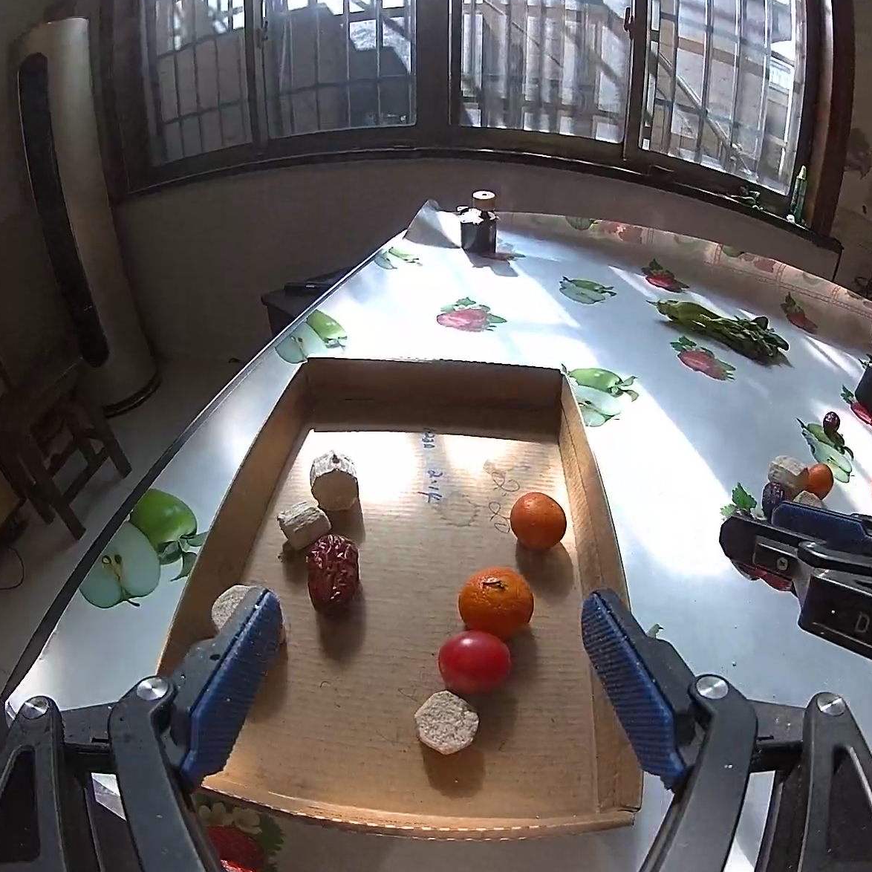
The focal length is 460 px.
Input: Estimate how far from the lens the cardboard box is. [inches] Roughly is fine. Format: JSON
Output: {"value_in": 13}
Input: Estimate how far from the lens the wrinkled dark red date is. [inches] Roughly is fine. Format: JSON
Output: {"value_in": 9}
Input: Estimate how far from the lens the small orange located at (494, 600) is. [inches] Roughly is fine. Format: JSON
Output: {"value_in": 8}
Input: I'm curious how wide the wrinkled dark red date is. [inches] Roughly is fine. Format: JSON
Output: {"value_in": 1}
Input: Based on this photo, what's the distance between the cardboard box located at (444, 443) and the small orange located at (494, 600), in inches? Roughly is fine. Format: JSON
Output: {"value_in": 6}
